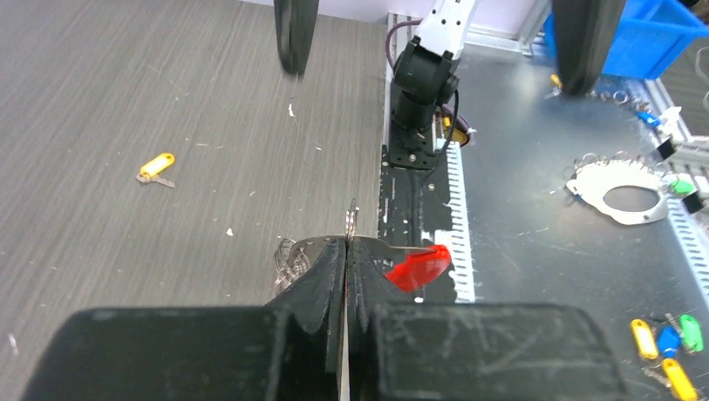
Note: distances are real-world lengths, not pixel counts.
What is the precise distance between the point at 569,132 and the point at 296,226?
0.516 m

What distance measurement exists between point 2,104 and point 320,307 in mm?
702

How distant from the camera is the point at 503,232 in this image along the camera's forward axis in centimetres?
53.8

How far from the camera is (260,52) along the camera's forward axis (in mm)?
678

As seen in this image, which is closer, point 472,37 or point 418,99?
point 418,99

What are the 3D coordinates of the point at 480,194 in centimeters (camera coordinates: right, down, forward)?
(18.9, -0.9, 57.0)

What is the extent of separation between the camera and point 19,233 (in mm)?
442

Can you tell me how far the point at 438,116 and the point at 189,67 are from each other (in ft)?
1.413

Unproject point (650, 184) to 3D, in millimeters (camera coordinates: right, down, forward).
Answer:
(493, -27, 627)

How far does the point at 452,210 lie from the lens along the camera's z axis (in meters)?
0.546

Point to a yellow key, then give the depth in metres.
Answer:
[155, 170], 0.510 metres

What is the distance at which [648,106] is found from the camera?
737 mm

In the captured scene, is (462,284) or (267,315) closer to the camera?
(267,315)

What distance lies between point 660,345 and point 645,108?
48.4 centimetres

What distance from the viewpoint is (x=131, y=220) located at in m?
0.470

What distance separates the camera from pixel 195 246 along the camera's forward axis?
1.525 feet

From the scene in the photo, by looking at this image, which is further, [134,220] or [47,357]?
[134,220]

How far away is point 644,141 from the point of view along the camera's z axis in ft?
2.250

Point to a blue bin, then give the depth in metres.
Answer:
(657,28), 0.682 metres
